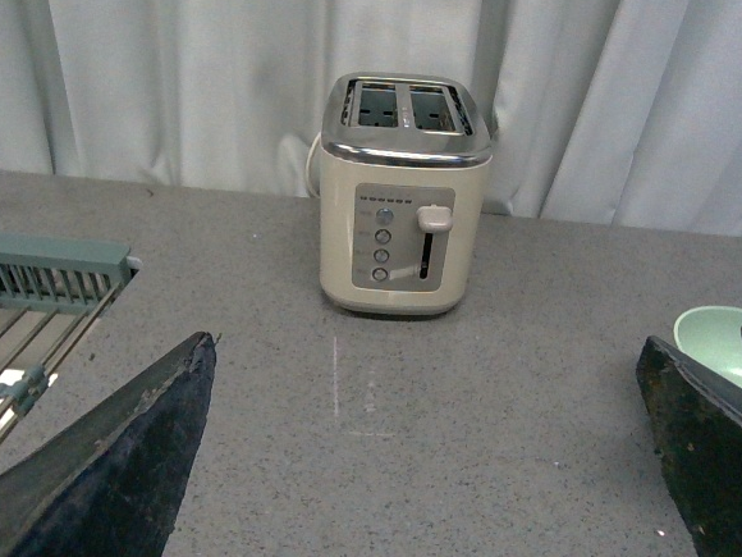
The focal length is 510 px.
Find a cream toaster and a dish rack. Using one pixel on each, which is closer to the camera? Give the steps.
Cream toaster: at (404, 156), depth ≈ 41.6 cm
Dish rack: at (37, 291), depth ≈ 60.7 cm
Depths: 41.6 < 60.7
Closer: cream toaster
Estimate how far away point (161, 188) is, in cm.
74.6
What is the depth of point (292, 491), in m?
0.357
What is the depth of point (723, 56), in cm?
58.1
